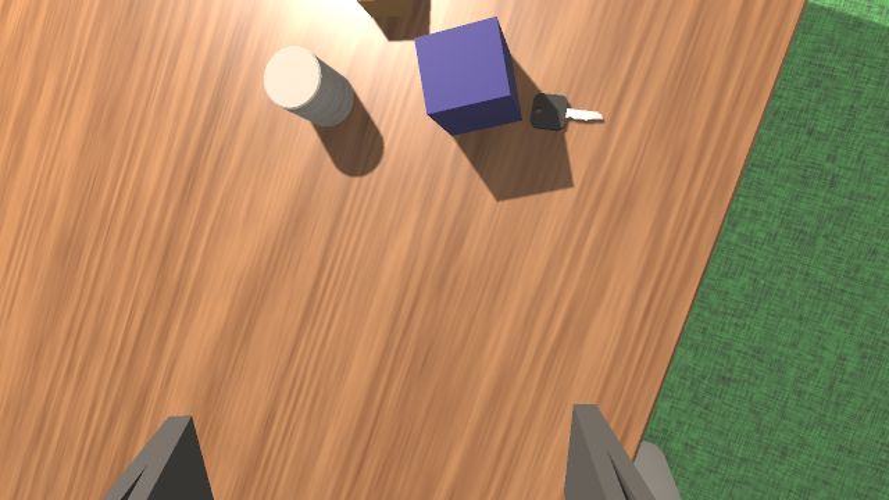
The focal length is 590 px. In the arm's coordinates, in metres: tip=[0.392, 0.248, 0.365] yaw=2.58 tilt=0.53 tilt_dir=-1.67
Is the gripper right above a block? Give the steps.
Block: pixel (468, 77)
Spot straight below the gripper: (539, 300)
Gap right in the picture ≈ -0.030 m
Gap up in the picture ≈ 0.123 m
Picture right, in the arm's axes = (cos(yaw), sin(yaw)) = (cos(2.58), sin(2.58)) = (-0.846, 0.533)
Picture up, in the arm's axes = (-sin(yaw), cos(yaw)) = (-0.533, -0.846)
Move = gap right × picture right + gap up × picture up = -0.030 × (-0.846, 0.533) + 0.123 × (-0.533, -0.846) = (-0.040, -0.120) m
New position = tip + move = (0.392, 0.248) + (-0.040, -0.120) = (0.352, 0.128) m
Length of the move = √((-0.040)² + (-0.120)²) = 0.126 m
Lined up (within 0.02 m)? 0.126 ≥ 0.02, so no
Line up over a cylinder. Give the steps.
Cylinder: pixel (307, 86)
Spot straight below the gripper: (539, 300)
Gap right in the picture ≈ -0.127 m
Gap up in the picture ≈ 0.129 m
Picture right, in the arm's axes = (cos(yaw), sin(yaw)) = (cos(2.58), sin(2.58)) = (-0.846, 0.533)
Picture up, in the arm's axes = (-sin(yaw), cos(yaw)) = (-0.533, -0.846)
Move = gap right × picture right + gap up × picture up = -0.127 × (-0.846, 0.533) + 0.129 × (-0.533, -0.846) = (0.039, -0.177) m
New position = tip + move = (0.392, 0.248) + (0.039, -0.177) = (0.431, 0.071) m
Length of the move = √(0.039² + (-0.177)²) = 0.181 m
Lined up already (within 0.02 m)? 0.181 ≥ 0.02, so no
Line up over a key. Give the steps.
Key: pixel (556, 113)
Spot straight below the gripper: (539, 300)
Gap right in the picture ≈ 0.013 m
Gap up in the picture ≈ 0.113 m
Picture right, in the arm's axes = (cos(yaw), sin(yaw)) = (cos(2.58), sin(2.58)) = (-0.846, 0.533)
Picture up, in the arm's axes = (-sin(yaw), cos(yaw)) = (-0.533, -0.846)
Move = gap right × picture right + gap up × picture up = 0.013 × (-0.846, 0.533) + 0.113 × (-0.533, -0.846) = (-0.071, -0.089) m
New position = tip + move = (0.392, 0.248) + (-0.071, -0.089) = (0.321, 0.159) m
Length of the move = √((-0.071)² + (-0.089)²) = 0.114 m
Lined up already (within 0.02 m)? 0.114 ≥ 0.02, so no
